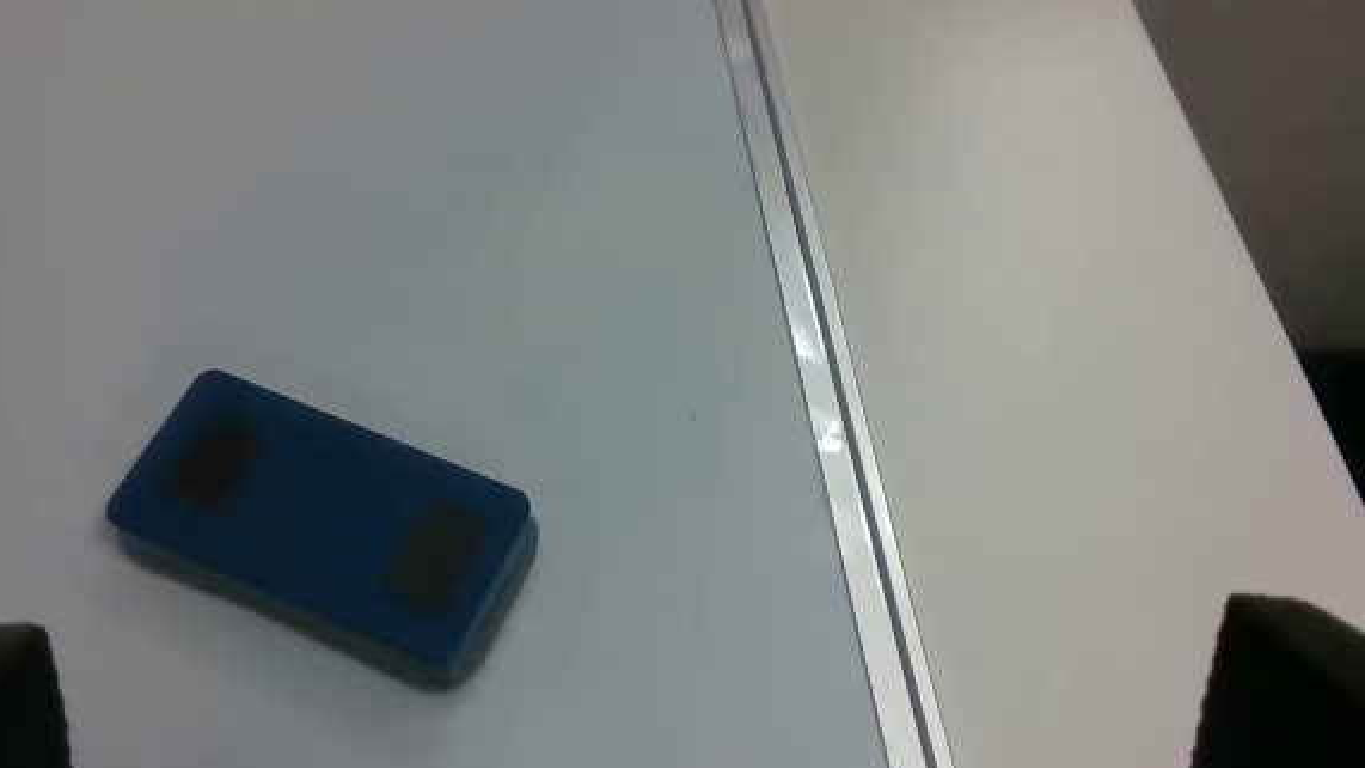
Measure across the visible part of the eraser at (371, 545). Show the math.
Actual span ~ 11.1 cm
Endpoints: (149, 445), (509, 607)
Span in the image = sqrt((509 - 149)**2 + (607 - 445)**2) = 395 px
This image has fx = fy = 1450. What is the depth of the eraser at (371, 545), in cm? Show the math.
Distance from the camera = focal length * actual span / span in the image = 1450 * 11.1 / 395 = 40.7 cm
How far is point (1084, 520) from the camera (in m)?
0.441
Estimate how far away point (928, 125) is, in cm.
53.2
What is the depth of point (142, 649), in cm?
40.9
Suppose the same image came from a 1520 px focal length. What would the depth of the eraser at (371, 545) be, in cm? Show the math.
Distance from the camera = focal length * actual span / span in the image = 1520 * 11.1 / 395 = 42.7 cm
